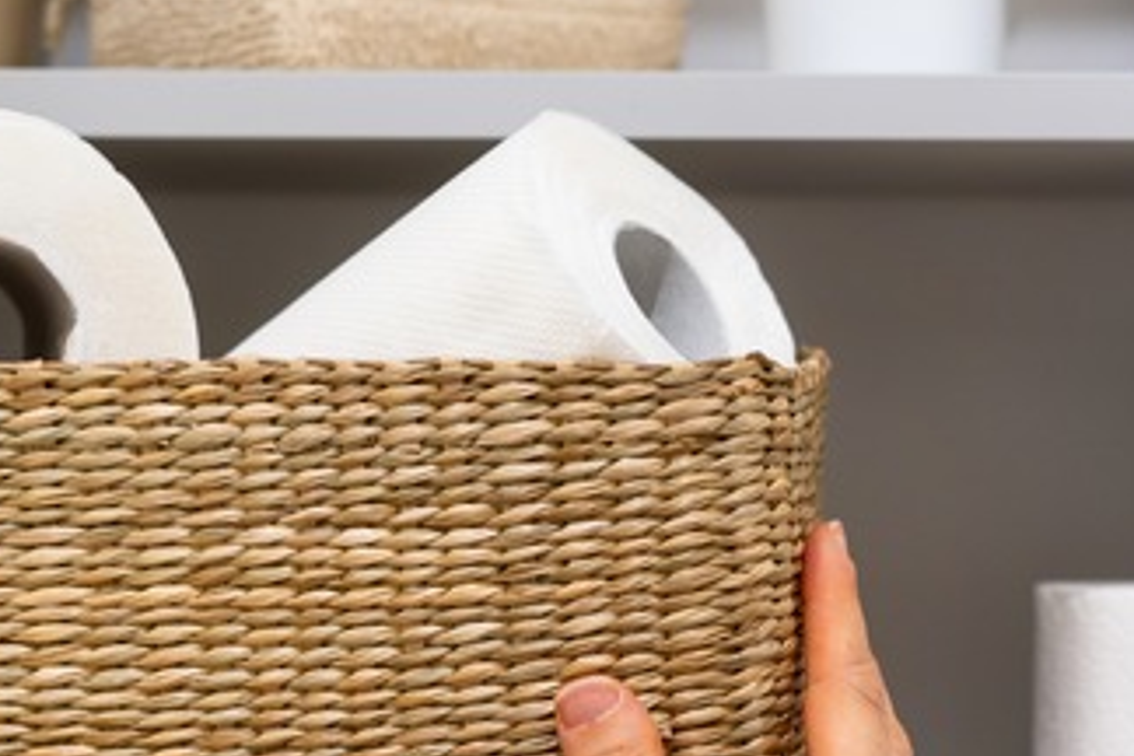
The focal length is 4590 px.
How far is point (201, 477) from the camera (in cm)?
112.3
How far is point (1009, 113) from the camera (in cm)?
125.4
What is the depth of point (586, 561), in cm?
113.9
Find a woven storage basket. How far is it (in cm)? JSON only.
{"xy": [257, 628], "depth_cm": 112.9}
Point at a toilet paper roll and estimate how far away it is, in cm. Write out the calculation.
Pixel: (544, 267)
Edge pixels: (236, 351), (747, 253)
Apparent size = sqrt((747 - 236)^2 + (351 - 253)^2) = 520 px
True size: about 13.0 cm
Distance = focal length * true size / apparent size = 4590 * 13.0 / 520 = 114.8 cm
